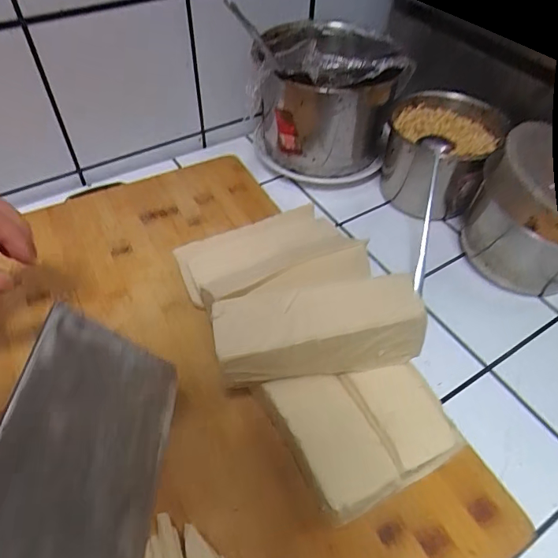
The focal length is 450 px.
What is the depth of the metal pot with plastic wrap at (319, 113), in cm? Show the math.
Opposite edges: (251, 81), (409, 81)
True size ≈ 18.2 cm
Apparent size = 409 − 251 = 158 px
Depth = focal length × true size ÷ apparent size = 450 × 18.2 ÷ 158 = 51.8 cm
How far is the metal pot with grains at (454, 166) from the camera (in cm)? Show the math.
Opposite edges: (465, 95), (402, 213)
True size ≈ 14.6 cm
Apparent size = √((465 − 402)² + (213 − 95)²) = 134 px
Depth = focal length × true size ÷ apparent size = 450 × 14.6 ÷ 134 = 49.0 cm
